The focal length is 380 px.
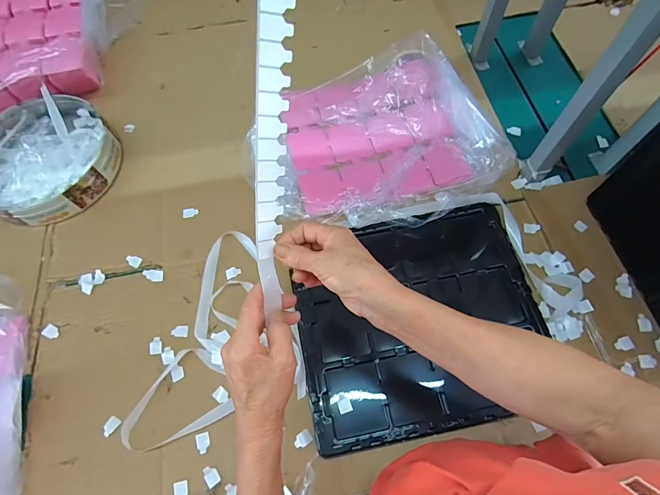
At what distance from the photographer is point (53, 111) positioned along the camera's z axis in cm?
77.9

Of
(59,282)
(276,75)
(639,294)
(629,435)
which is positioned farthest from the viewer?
(59,282)

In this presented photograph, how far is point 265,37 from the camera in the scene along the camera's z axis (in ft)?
1.046

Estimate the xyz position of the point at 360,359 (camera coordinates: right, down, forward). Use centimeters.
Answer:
(4.7, 17.0, 57.8)

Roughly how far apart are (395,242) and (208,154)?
430 millimetres

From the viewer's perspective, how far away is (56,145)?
74.8 cm

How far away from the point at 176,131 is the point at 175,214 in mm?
208

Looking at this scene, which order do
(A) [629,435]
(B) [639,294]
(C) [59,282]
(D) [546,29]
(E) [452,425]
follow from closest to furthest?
(A) [629,435], (E) [452,425], (B) [639,294], (C) [59,282], (D) [546,29]

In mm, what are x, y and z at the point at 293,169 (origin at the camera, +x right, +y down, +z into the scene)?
(-70, -149, 728)

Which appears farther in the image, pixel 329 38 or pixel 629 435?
pixel 329 38

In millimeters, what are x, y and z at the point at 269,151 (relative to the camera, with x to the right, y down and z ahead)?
(-57, -90, 356)

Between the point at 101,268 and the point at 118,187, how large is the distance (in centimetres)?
16.9

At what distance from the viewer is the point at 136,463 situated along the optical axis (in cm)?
54.2

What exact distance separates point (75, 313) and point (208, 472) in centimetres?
34.8

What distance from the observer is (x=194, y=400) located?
0.585 metres

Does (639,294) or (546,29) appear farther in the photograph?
(546,29)

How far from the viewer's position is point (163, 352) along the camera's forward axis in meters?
0.607

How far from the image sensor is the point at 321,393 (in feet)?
1.840

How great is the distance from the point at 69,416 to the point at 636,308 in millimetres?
887

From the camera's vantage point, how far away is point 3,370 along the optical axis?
1.830 ft

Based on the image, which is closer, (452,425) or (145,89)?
(452,425)

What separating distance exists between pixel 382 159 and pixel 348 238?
41.0 cm

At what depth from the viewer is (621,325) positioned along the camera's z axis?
58.5cm
